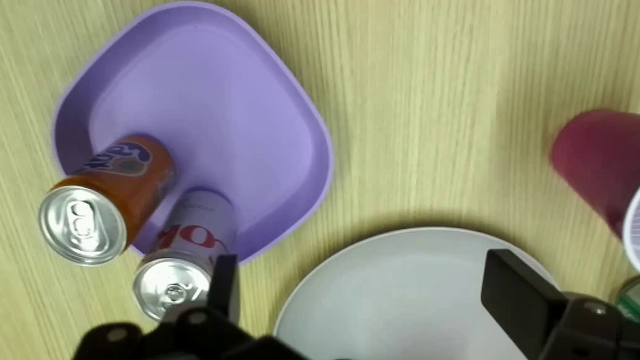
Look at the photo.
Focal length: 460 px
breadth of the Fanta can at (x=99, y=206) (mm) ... 55
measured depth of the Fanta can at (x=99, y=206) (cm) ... 26.1
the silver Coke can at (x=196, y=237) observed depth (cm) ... 30.8
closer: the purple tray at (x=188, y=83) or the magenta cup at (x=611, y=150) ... magenta cup
